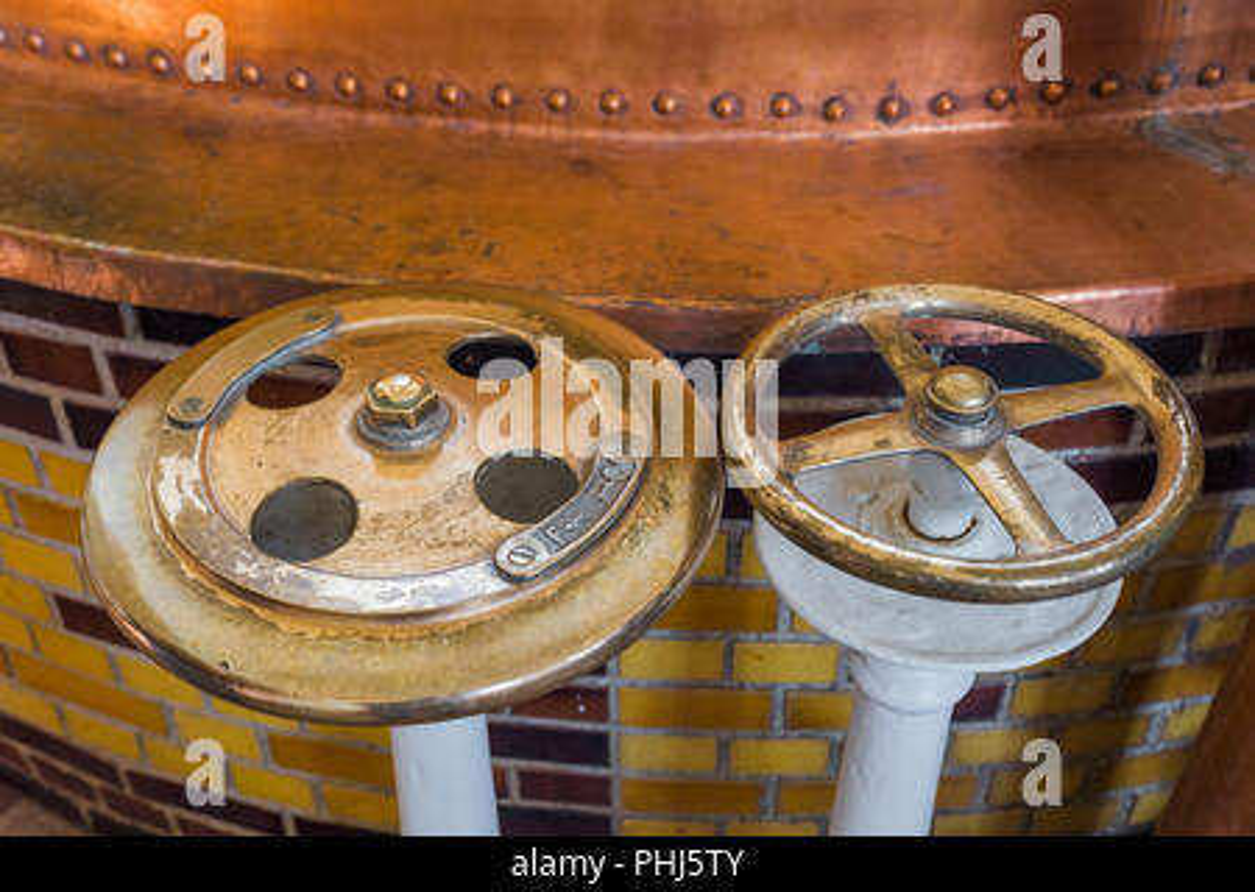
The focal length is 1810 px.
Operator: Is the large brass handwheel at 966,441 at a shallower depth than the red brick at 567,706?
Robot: Yes.
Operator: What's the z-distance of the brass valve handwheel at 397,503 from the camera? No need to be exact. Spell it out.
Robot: One hundred seven centimetres.
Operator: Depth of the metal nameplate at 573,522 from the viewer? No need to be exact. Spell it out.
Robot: One hundred five centimetres.
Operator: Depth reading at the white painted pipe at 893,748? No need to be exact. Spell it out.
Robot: One hundred thirty centimetres.
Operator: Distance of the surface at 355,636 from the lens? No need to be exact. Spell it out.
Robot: One hundred one centimetres.
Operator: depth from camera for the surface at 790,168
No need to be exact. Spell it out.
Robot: One hundred thirty-eight centimetres.
